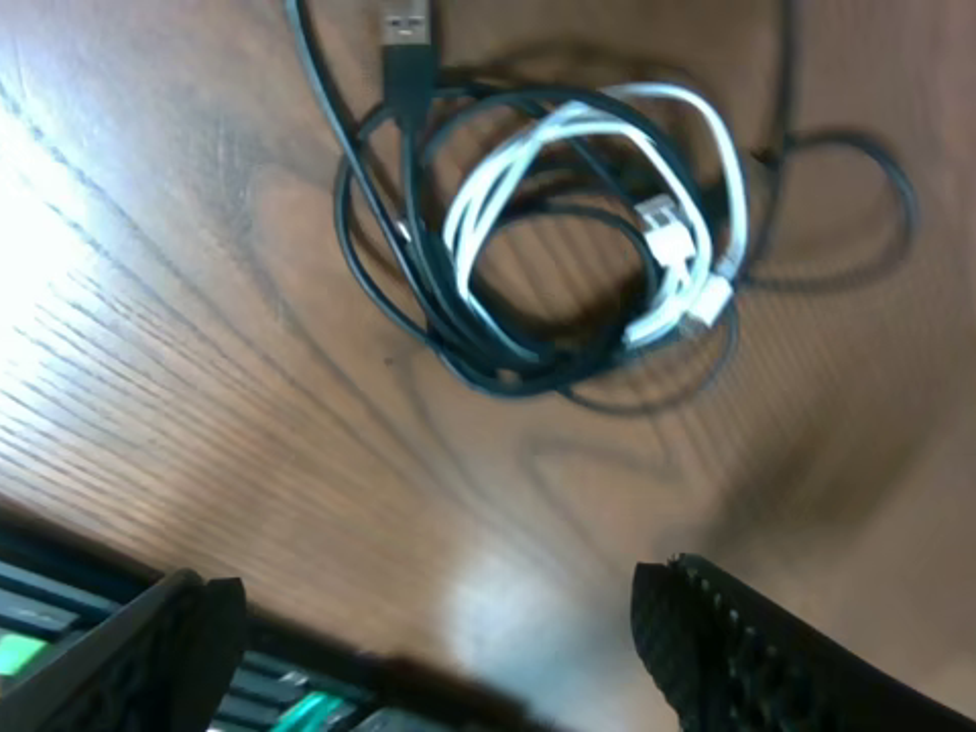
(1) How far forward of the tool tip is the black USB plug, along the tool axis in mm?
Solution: 150 millimetres.
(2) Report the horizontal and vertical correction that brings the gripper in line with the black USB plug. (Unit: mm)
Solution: Left 2 millimetres and up 64 millimetres.
